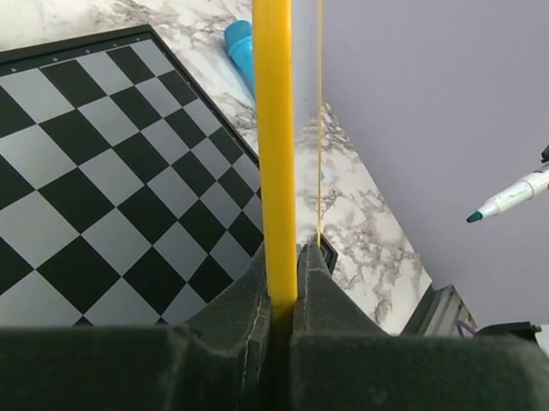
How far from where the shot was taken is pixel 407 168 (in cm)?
77.7

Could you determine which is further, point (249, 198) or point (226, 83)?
point (226, 83)

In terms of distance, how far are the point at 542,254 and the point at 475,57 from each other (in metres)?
0.35

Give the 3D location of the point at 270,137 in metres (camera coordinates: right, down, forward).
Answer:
(-0.001, -0.012, 0.077)

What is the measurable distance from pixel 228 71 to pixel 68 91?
0.27 metres

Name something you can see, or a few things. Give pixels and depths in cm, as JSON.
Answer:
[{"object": "black-and-white chessboard", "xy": [85, 183], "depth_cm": 29.1}]

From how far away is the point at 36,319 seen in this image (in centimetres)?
23.0

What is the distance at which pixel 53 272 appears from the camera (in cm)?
24.8

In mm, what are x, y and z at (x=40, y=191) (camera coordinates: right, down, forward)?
(-137, -8, 266)

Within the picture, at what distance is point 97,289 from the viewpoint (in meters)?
0.26

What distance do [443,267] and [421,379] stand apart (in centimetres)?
80.8

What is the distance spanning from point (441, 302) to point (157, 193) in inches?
22.40

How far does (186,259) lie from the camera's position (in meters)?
0.32

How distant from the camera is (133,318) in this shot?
26.9 cm

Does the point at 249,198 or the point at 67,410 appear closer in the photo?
the point at 67,410

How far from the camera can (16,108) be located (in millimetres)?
281

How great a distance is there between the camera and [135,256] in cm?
29.1

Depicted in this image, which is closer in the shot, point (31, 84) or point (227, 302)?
point (227, 302)
